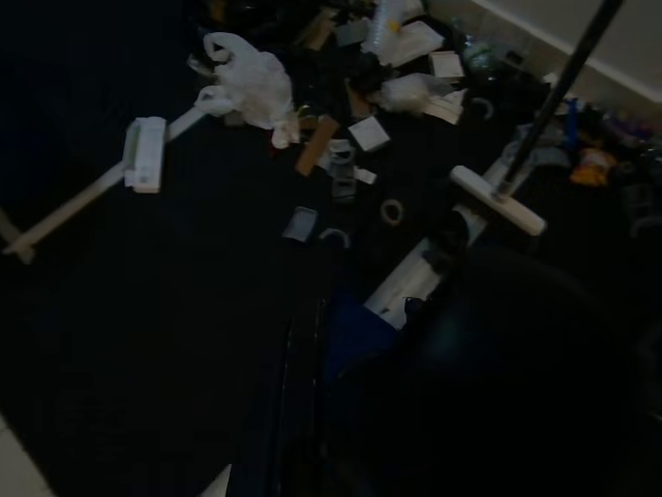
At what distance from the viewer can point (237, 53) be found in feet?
2.706

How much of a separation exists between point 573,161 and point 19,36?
1.280 meters

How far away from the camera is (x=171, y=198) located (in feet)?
2.705

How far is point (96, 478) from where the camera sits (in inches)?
25.00

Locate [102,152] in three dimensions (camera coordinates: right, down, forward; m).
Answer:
(-0.479, -0.199, 0.869)

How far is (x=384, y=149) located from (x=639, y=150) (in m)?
0.499

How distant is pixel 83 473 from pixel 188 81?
78.2cm

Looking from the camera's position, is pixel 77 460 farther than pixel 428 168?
No

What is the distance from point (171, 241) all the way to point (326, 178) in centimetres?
31.9

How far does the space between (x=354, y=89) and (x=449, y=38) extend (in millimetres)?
278

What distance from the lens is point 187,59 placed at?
97.0cm

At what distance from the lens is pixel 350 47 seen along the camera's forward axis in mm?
973

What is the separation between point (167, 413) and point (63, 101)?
0.719 m

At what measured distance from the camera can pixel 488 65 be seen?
0.915m

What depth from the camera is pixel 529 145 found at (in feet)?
1.974

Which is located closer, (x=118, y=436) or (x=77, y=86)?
(x=118, y=436)

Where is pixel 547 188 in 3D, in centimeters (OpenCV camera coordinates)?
(41.8, -11.7, 82.0)

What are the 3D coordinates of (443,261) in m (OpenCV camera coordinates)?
(0.192, 0.022, 0.743)

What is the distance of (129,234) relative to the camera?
79.4 centimetres

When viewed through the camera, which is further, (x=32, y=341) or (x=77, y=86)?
(x=77, y=86)

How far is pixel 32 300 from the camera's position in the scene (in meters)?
0.745
